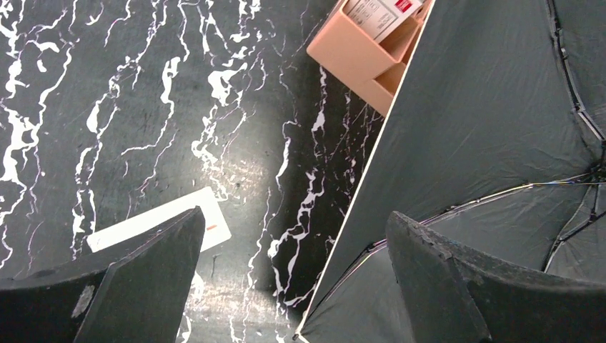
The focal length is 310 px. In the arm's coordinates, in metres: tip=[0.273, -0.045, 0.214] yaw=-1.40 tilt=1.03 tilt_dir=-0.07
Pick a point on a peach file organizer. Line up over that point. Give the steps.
Peach file organizer: at (350, 53)
Where the gripper would land: (226, 209)
Error right in the picture ≈ 0.127 m
Error up in the picture ≈ 0.176 m
Picture right, in the arm's axes = (cos(yaw), sin(yaw)) = (cos(-1.40), sin(-1.40)) = (0.170, -0.985)
Picture up, in the arm's axes = (-sin(yaw), cos(yaw)) = (0.985, 0.170)
Move = error right · picture right + error up · picture up = 0.127 · (0.170, -0.985) + 0.176 · (0.985, 0.170) = (0.195, -0.095) m
New position = tip + move = (0.273, -0.045) + (0.195, -0.095) = (0.468, -0.140) m
Length of the move = √(0.195² + (-0.095)²) = 0.217 m
Lined up to begin with (within 0.02 m)? 0.217 ≥ 0.02, so no
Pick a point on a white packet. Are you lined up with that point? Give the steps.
White packet: at (380, 14)
Where the gripper would land: (226, 209)
Error right in the picture ≈ 0.133 m
Error up in the picture ≈ 0.196 m
Picture right, in the arm's axes = (cos(yaw), sin(yaw)) = (cos(-1.40), sin(-1.40)) = (0.170, -0.985)
Picture up, in the arm's axes = (-sin(yaw), cos(yaw)) = (0.985, 0.170)
Move = error right · picture right + error up · picture up = 0.133 · (0.170, -0.985) + 0.196 · (0.985, 0.170) = (0.216, -0.098) m
New position = tip + move = (0.273, -0.045) + (0.216, -0.098) = (0.489, -0.143) m
Length of the move = √(0.216² + (-0.098)²) = 0.237 m
Lined up (within 0.02 m)? 0.237 ≥ 0.02, so no
